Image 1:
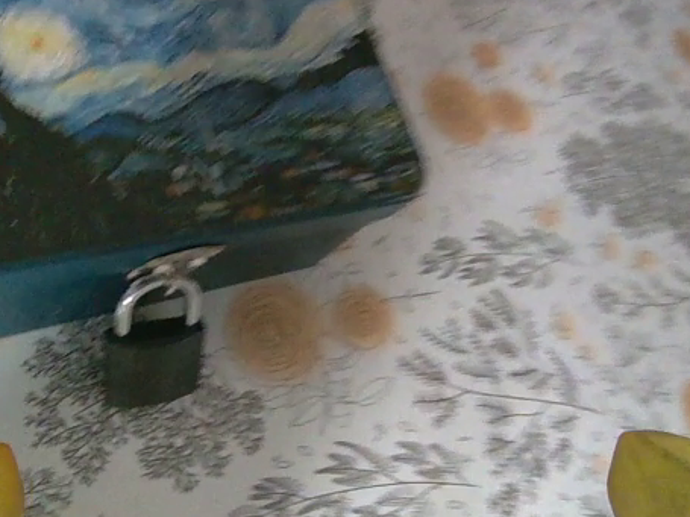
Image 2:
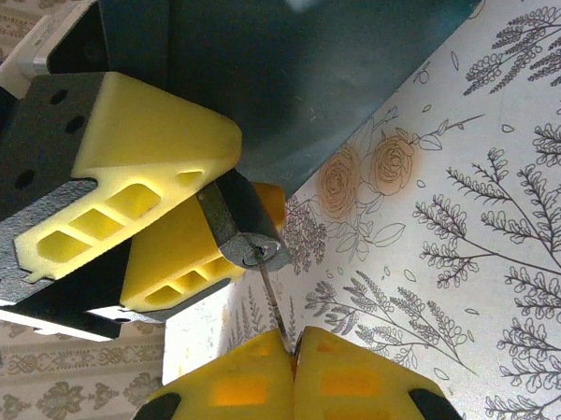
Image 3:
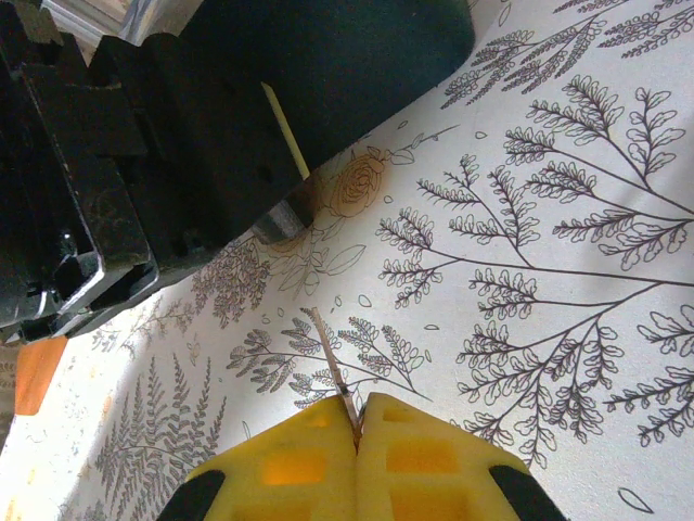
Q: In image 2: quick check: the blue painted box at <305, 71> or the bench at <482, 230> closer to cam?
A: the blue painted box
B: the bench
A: A
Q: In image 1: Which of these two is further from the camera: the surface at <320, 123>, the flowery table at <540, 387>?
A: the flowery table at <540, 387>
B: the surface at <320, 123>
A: A
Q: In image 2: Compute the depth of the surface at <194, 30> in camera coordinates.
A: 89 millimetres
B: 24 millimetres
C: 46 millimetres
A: A
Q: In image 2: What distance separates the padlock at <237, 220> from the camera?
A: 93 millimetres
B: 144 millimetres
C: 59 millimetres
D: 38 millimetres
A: A
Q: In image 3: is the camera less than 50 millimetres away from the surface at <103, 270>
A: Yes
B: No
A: B
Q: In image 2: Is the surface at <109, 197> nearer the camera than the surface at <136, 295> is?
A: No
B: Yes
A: B
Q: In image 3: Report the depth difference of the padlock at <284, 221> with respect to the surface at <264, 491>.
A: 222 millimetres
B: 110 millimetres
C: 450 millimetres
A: B
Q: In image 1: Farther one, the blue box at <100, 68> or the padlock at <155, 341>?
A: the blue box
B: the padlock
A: B
